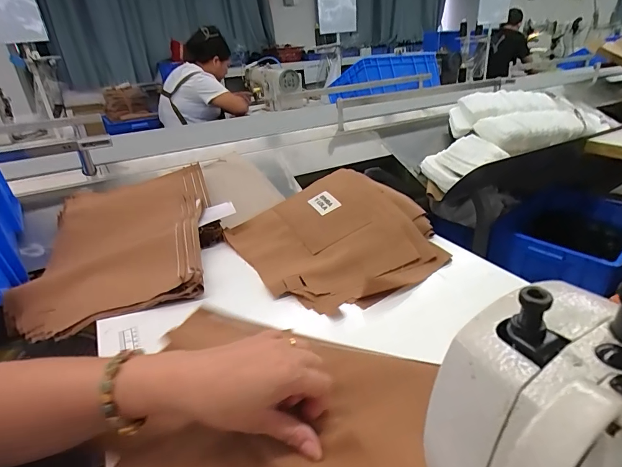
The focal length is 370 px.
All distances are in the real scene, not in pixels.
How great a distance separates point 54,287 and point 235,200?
0.490 meters

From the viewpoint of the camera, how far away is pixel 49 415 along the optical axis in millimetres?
287

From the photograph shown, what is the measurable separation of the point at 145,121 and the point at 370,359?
2.181 m

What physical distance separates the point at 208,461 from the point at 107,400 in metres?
0.099

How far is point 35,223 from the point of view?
771 millimetres

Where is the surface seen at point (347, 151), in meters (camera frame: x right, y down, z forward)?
(0.111, -0.248, 1.125)

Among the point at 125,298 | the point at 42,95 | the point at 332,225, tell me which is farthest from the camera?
the point at 42,95

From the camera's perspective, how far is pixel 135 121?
216.4 cm

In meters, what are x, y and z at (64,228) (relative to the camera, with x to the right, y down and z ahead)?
(-0.474, -0.010, 0.718)

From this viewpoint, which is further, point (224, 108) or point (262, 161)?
point (224, 108)

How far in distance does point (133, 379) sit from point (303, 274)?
0.280m

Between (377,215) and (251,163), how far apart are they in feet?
1.642

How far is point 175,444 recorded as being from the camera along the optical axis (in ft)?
1.095

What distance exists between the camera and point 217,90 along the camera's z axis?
1.875 meters

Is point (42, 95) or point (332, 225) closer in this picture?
point (332, 225)

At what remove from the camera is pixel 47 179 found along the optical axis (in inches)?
34.01

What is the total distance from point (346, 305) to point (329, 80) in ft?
5.900

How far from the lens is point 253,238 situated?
2.151ft

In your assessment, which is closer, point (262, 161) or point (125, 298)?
point (125, 298)

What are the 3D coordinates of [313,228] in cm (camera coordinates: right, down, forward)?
(0.5, -0.8, 62.4)

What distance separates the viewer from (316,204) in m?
0.658

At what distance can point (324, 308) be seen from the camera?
49.9 cm

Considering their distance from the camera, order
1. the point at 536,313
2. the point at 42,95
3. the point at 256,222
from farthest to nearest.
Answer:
1. the point at 42,95
2. the point at 256,222
3. the point at 536,313
